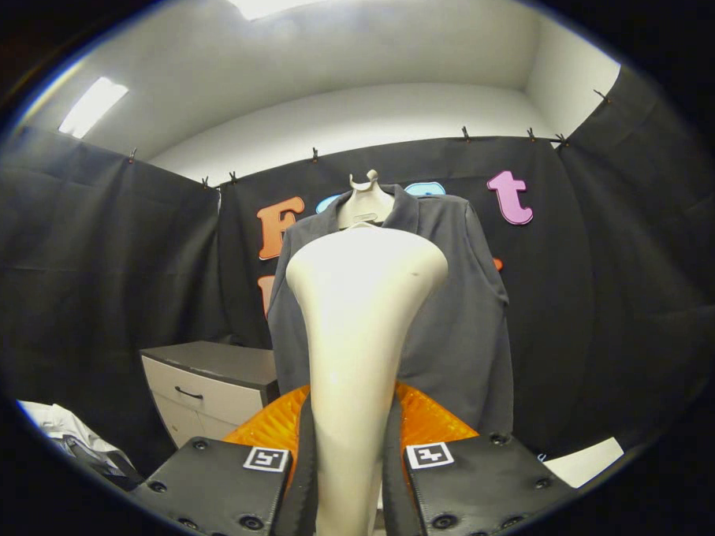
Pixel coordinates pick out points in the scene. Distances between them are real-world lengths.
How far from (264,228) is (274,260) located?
23.0cm

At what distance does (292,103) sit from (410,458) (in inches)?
115.85

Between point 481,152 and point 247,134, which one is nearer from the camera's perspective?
point 481,152

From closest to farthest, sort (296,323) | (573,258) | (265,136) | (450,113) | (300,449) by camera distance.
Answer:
(300,449)
(296,323)
(573,258)
(450,113)
(265,136)

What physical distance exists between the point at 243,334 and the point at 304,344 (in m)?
1.032

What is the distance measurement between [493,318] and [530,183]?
102.9 centimetres

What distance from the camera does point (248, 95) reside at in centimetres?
197.6

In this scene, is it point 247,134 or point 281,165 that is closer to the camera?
point 281,165

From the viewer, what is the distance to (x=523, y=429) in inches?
31.29

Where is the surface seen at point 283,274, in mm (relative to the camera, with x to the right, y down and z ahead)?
(-161, 16, 546)

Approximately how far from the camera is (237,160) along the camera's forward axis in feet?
6.815

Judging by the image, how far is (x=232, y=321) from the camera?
4.484 feet

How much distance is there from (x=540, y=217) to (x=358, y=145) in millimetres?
1051

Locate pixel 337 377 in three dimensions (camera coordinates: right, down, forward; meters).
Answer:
(-0.009, 0.056, 0.105)

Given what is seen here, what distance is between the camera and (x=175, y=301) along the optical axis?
3.473 feet

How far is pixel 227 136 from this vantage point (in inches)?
87.58

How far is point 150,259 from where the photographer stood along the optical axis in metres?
0.945

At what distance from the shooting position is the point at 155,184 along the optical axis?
100.3 centimetres

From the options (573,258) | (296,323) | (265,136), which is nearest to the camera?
(296,323)

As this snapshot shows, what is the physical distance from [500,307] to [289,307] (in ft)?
1.327

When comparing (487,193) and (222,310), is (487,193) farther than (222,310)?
No

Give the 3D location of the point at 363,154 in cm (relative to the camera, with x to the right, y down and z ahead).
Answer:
(3.7, -70.0, 126.0)

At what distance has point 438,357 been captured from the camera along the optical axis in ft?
1.330
